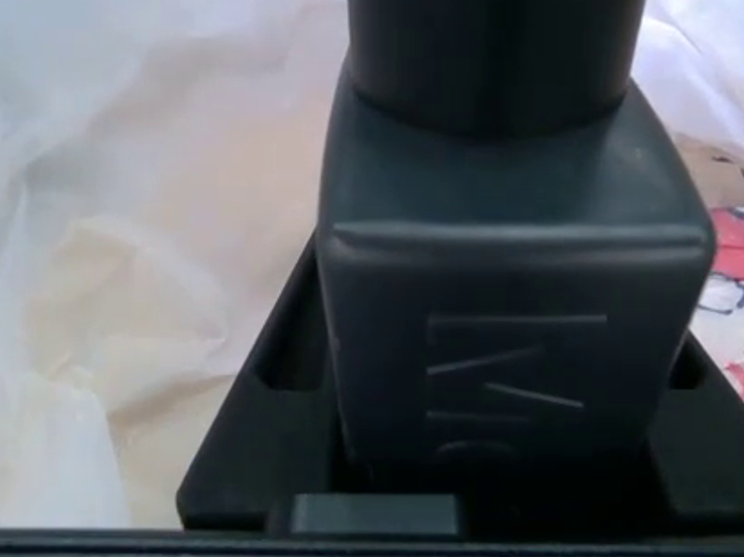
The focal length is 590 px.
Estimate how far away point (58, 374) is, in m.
0.14
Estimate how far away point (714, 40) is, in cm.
18.9
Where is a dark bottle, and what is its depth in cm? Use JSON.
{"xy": [517, 238], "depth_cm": 5.4}
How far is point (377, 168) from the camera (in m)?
0.06
